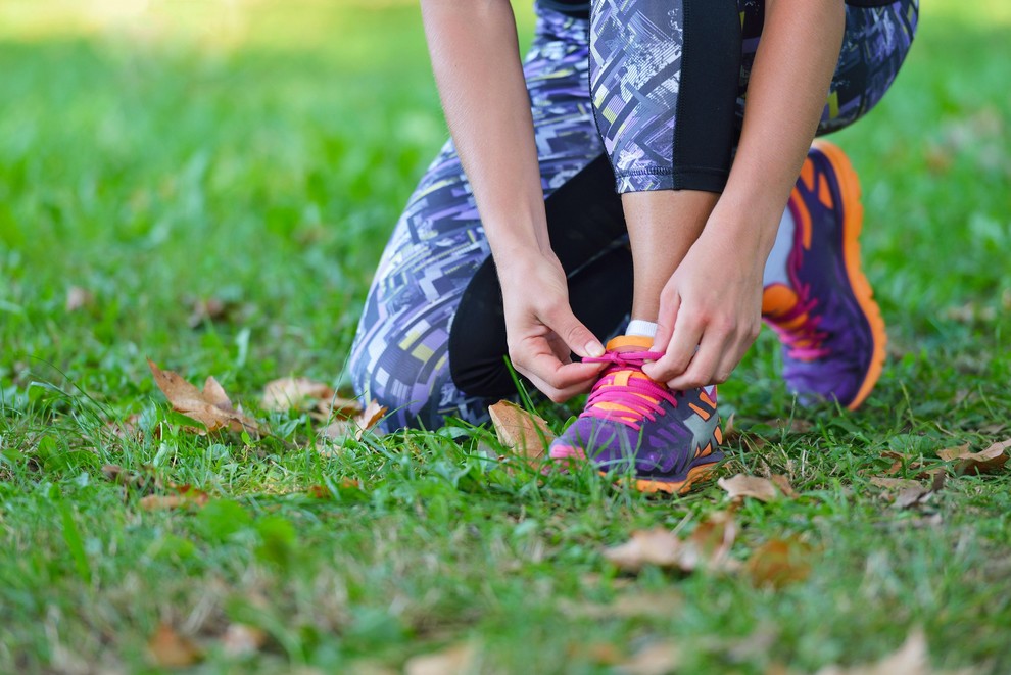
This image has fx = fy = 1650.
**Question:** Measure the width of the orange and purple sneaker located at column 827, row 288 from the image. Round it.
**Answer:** 0.1 m

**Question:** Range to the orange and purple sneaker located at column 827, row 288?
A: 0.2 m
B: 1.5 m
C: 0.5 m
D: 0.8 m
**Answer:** B

